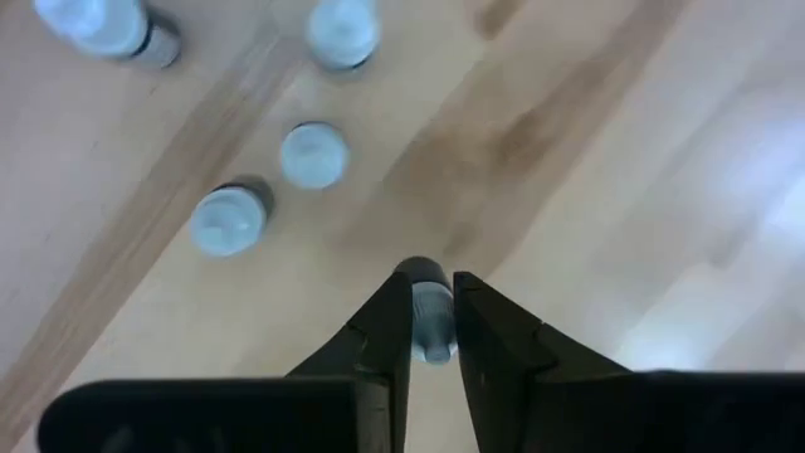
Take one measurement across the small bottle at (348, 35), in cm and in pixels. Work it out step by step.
Real size ≈ 1.8 cm
Edge pixels: (307, 35), (379, 35)
Size in the image = 379 - 307 = 72 px
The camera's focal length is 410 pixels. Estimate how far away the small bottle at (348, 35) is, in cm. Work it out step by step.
Depth = focal length * real size / size in the image = 410 * 1.8 / 72 = 10.2 cm
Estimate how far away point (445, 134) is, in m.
0.149
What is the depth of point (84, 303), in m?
0.142
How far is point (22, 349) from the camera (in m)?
0.142
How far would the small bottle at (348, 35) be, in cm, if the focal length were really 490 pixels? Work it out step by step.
Depth = focal length * real size / size in the image = 490 * 1.8 / 72 = 12.2 cm
